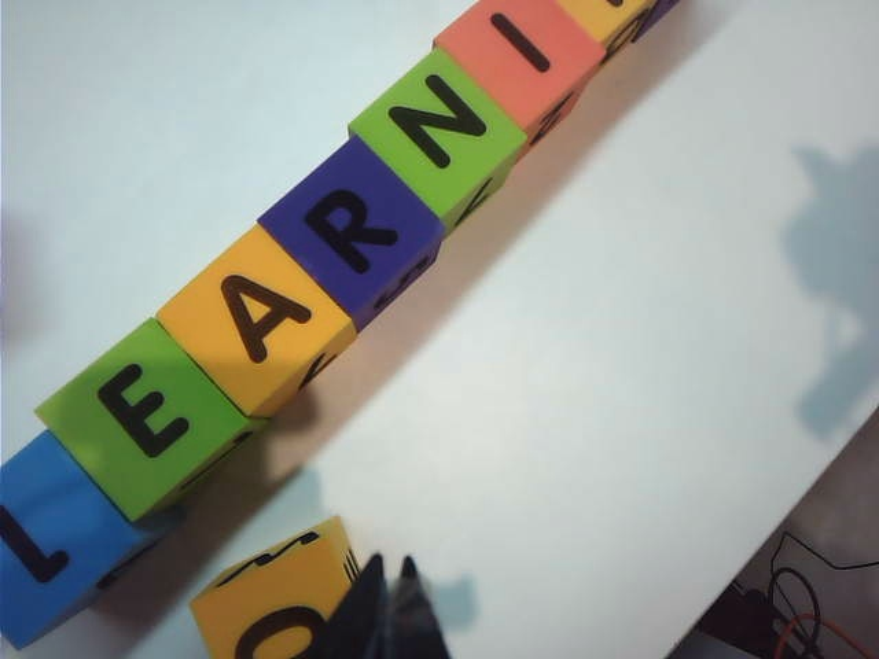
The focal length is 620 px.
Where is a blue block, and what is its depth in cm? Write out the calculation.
Pixel: (352, 223)
Opposite edges: (310, 273), (406, 185)
Size in pixels = sqrt((406 - 310)^2 + (273 - 185)^2) = 130 px
Physical size ≈ 4.5 cm
Depth = focal length * physical size / size in pixels = 620 * 4.5 / 130 = 21.5 cm
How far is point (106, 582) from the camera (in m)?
0.206
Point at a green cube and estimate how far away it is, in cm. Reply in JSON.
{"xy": [142, 419], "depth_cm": 19.3}
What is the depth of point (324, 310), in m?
0.206
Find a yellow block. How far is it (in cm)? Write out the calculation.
Pixel: (257, 323)
Opposite edges: (206, 371), (309, 276)
Size in pixels = sqrt((309 - 206)^2 + (371 - 276)^2) = 140 px
Physical size ≈ 4.4 cm
Depth = focal length * physical size / size in pixels = 620 * 4.4 / 140 = 19.5 cm
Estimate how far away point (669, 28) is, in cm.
31.8
